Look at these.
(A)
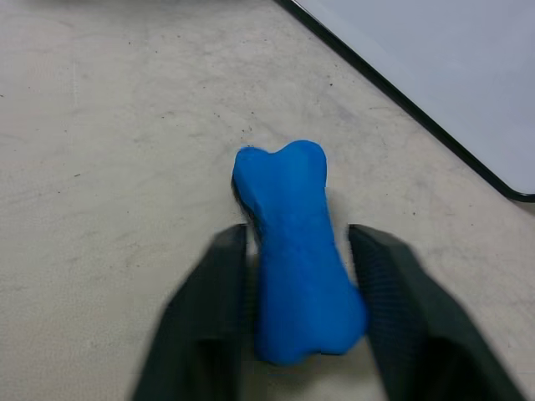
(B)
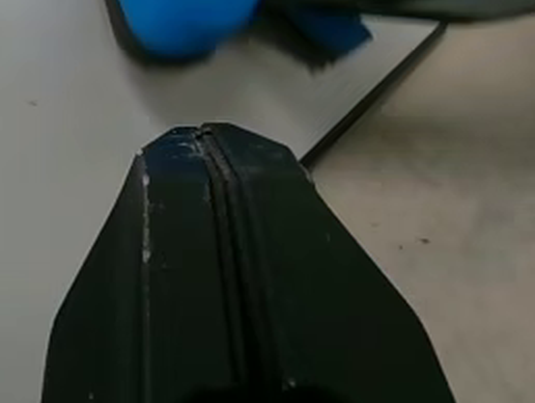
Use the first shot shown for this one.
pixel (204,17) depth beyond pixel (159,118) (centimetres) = 5
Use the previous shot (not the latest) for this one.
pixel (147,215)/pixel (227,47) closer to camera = pixel (147,215)
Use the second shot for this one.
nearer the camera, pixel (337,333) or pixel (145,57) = pixel (337,333)
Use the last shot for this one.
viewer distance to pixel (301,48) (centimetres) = 20
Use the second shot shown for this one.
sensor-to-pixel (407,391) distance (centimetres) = 7
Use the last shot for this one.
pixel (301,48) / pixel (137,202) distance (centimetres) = 13
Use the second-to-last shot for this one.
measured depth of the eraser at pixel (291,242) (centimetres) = 9
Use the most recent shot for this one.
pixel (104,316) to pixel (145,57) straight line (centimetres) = 9
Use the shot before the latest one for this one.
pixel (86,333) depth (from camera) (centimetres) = 9
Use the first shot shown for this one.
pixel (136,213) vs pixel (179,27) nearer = pixel (136,213)
